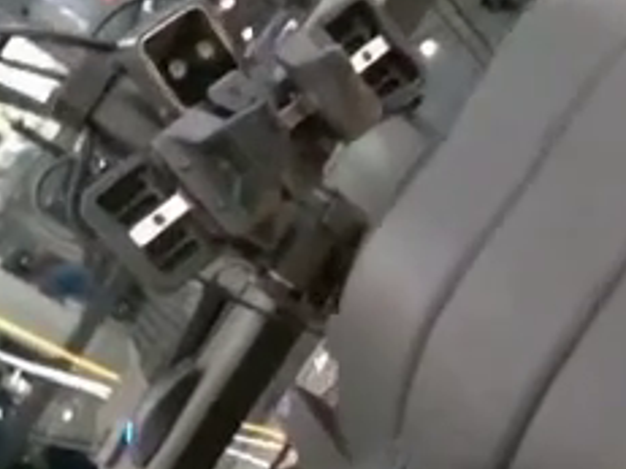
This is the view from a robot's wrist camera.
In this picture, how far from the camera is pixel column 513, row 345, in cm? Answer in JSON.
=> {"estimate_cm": 10.7}
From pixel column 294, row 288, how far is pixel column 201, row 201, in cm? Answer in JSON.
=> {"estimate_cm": 19.0}
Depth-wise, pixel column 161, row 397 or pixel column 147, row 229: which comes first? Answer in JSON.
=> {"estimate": "pixel column 147, row 229"}
